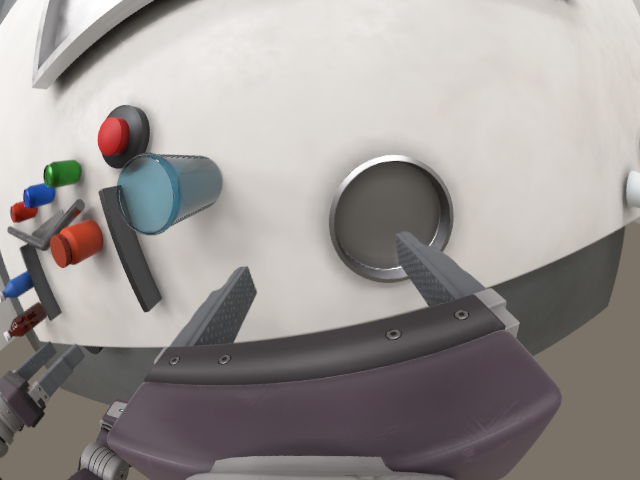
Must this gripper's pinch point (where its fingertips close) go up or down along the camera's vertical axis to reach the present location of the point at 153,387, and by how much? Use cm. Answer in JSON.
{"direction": "down", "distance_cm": 2.6}

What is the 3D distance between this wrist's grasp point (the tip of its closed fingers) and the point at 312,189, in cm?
21.2

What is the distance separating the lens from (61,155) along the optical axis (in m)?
0.34

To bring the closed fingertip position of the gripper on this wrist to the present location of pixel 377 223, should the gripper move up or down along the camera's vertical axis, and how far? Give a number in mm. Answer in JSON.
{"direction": "up", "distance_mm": 44}

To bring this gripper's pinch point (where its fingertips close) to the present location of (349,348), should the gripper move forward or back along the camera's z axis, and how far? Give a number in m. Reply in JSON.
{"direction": "back", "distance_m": 0.122}

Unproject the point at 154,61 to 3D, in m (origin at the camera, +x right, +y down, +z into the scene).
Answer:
(-0.293, -0.316, 0.302)

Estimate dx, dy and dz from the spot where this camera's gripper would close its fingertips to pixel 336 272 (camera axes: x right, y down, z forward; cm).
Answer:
(2.5, 3.5, 23.0)

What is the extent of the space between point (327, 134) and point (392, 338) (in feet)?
1.11

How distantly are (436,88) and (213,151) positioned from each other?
366 mm

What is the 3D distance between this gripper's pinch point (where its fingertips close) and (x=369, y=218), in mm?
218

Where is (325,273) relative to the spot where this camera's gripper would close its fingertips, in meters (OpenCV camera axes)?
(0.007, 0.037, 0.230)

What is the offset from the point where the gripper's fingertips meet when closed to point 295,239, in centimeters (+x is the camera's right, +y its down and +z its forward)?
(-4.1, -1.9, 21.3)

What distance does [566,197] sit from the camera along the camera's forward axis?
365 millimetres

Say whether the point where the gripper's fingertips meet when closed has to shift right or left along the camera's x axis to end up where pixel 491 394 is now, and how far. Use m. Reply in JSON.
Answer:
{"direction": "right", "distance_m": 0.031}

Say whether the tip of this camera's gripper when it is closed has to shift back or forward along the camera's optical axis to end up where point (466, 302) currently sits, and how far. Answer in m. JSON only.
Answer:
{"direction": "back", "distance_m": 0.118}

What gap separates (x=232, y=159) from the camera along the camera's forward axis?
0.36 meters

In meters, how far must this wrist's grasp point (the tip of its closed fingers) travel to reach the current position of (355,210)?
0.21

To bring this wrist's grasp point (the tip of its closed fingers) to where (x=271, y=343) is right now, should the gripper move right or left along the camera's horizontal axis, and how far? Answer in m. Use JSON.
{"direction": "left", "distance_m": 0.017}

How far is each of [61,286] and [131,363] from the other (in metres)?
1.69

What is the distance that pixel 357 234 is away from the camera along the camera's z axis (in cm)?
39.1
